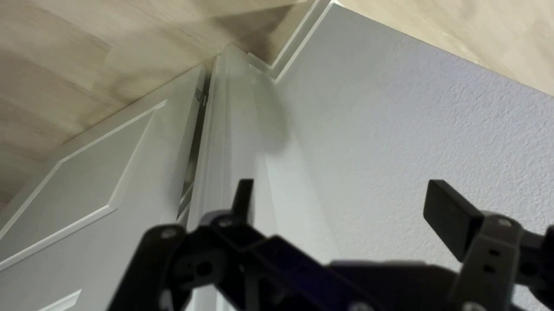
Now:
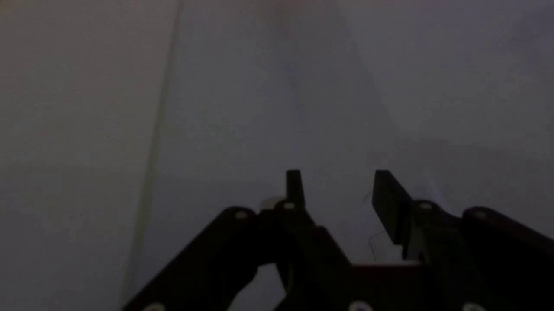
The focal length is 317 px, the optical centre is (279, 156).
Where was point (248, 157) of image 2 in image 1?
hidden
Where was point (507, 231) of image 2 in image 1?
on the gripper
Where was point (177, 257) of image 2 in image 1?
on the gripper
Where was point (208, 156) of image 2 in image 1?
hidden
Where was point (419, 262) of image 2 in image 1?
on the gripper
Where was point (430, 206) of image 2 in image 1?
on the gripper
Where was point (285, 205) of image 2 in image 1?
on the gripper
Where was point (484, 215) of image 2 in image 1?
on the gripper
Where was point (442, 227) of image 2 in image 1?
on the gripper
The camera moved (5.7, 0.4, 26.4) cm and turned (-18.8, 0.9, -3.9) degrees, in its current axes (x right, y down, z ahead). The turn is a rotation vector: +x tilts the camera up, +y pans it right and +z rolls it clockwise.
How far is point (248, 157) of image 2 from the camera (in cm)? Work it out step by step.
Same point in image 1: hidden, so can't triangulate
Estimated depth ≈ 23.2 cm
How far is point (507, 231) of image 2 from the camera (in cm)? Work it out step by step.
Same point in image 1: it moves with the camera, so can't triangulate
Estimated depth ≈ 10.8 cm
